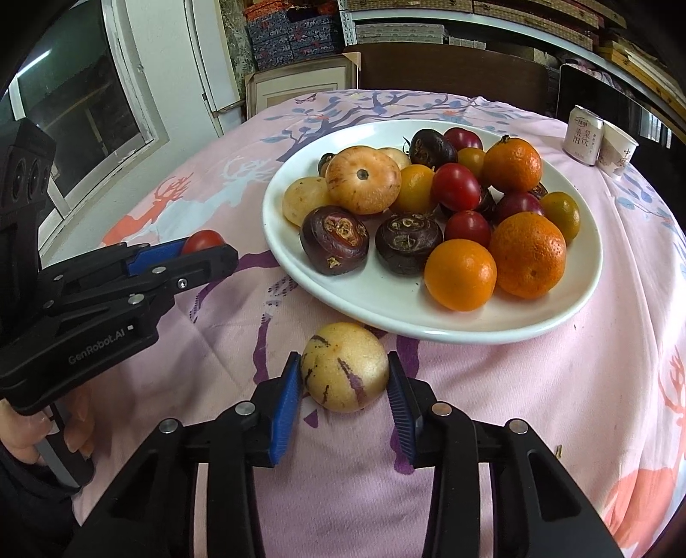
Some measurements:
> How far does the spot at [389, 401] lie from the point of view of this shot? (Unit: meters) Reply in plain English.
The distance between the lens and the spot at [389, 401] is 0.107m.
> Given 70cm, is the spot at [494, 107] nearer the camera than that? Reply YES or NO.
YES
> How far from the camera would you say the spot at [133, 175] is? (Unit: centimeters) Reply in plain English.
The estimated depth of the spot at [133, 175] from the camera is 79.5cm.
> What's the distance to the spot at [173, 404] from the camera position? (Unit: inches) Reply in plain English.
The depth of the spot at [173, 404] is 4.9in.
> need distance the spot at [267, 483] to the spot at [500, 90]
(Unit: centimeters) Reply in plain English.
The distance separating the spot at [267, 483] and the spot at [500, 90] is roughly 127.3cm.
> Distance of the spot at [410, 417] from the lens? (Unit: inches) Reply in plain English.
The spot at [410, 417] has a depth from the camera of 3.0in.
